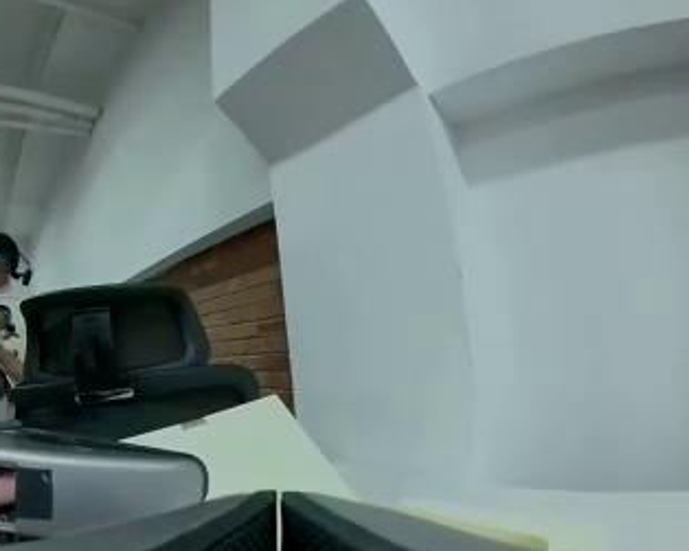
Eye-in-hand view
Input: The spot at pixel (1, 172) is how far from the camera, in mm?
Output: The camera is 2457 mm from the spot at pixel (1, 172).
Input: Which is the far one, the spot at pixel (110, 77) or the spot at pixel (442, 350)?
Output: It would be the spot at pixel (110, 77).
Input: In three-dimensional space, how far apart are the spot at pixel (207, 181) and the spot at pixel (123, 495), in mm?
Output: Roughly 1116 mm in a straight line.
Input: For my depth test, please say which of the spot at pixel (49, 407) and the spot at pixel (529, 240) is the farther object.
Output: The farther one is the spot at pixel (529, 240).
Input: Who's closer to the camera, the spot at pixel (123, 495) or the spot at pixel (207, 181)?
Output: Should be the spot at pixel (123, 495).
